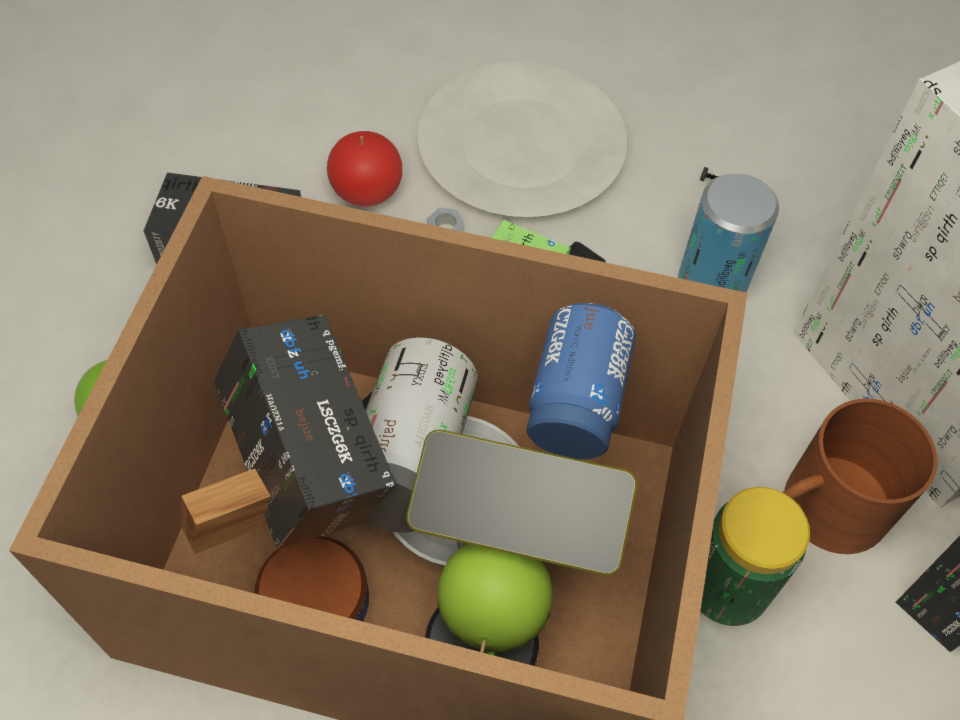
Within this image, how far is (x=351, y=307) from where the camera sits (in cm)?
85.8

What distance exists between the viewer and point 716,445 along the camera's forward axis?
0.674 m

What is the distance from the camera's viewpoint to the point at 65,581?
25.77 inches

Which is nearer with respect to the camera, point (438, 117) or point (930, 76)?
point (930, 76)

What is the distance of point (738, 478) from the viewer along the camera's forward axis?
906mm

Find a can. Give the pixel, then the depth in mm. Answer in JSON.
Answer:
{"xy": [729, 232], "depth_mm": 898}

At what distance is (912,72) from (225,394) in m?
0.848

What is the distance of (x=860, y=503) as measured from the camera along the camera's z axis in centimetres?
79.5

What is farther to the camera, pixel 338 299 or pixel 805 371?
pixel 805 371

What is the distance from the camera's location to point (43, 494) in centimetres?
64.6

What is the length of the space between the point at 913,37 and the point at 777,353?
473mm

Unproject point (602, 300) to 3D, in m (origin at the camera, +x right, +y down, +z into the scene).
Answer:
(0.088, -0.043, 0.766)

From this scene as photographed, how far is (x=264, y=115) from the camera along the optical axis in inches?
43.83

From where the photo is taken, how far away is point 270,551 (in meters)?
0.859

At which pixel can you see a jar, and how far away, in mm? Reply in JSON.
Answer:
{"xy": [752, 554], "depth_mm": 736}

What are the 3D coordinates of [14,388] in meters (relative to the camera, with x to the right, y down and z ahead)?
(-0.408, 0.025, 0.936)

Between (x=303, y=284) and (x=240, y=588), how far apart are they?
245 millimetres

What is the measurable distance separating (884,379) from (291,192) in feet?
1.771

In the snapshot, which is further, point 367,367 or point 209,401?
point 367,367
